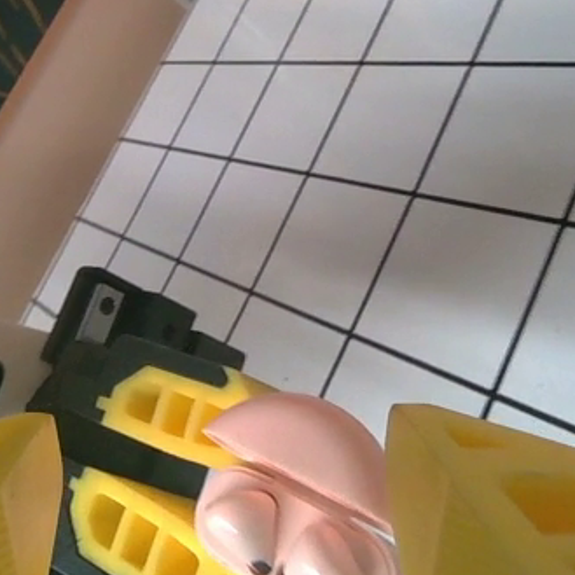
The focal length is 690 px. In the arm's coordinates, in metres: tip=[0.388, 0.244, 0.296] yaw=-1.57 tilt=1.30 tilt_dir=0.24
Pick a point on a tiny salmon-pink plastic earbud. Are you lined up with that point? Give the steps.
Tiny salmon-pink plastic earbud: at (242, 521)
Going straight down, the gripper lands: right of the image
Error right in the image ≈ -0.035 m
Error up in the image ≈ 0.008 m
Image right, in the arm's axes = (cos(yaw), sin(yaw)) = (cos(-1.57), sin(-1.57)) = (0.001, -1.000)
Image up, in the arm's axes = (-sin(yaw), cos(yaw)) = (1.000, 0.001)
Move = error right × image right + error up × image up = -0.035 × (0.001, -1.000) + 0.008 × (1.000, 0.001) = (0.008, 0.035) m
Goal = tip + move = (0.388, 0.244) + (0.008, 0.035) = (0.396, 0.279) m
Distance to move = √(0.008² + 0.035²) = 0.036 m
Lined up (within 0.02 m)? 0.036 ≥ 0.02, so no
